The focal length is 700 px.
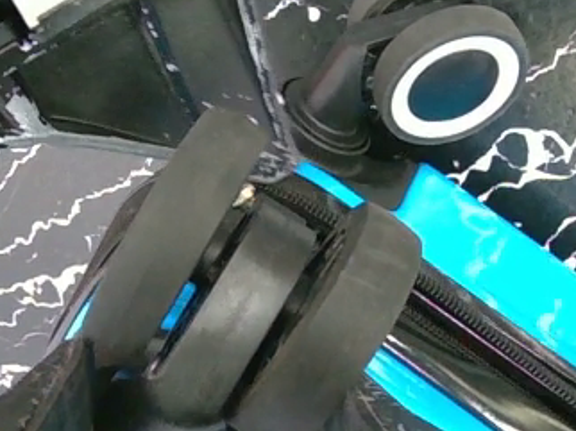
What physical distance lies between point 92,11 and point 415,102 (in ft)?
0.47

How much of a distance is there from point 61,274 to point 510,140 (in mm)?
286

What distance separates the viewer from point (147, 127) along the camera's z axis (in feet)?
0.61

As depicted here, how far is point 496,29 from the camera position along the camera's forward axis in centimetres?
24.2

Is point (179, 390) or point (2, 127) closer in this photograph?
point (179, 390)

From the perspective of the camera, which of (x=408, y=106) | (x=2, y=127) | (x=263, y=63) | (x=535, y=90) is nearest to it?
(x=2, y=127)

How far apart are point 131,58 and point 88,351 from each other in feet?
0.27

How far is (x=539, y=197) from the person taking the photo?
0.32 meters

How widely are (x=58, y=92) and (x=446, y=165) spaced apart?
20.4 cm

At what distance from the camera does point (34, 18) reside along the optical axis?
0.454 ft

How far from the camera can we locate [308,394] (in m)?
0.12

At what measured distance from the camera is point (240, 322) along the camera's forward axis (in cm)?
11.8

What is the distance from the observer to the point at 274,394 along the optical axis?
11.7 cm

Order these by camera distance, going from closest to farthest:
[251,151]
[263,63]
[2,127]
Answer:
[251,151], [2,127], [263,63]

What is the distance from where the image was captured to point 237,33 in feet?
0.59

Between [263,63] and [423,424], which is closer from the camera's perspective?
[423,424]

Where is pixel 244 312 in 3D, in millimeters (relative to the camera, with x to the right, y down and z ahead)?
(-8, 17, 119)

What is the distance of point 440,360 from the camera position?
21.0 cm

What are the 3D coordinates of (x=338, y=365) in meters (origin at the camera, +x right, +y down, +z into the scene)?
(0.008, 0.025, 0.116)

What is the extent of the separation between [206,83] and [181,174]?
6.8cm

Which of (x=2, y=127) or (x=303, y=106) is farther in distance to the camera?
(x=303, y=106)

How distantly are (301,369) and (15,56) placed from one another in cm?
8.9

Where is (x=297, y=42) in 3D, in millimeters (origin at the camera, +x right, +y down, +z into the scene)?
(4, -78, 327)
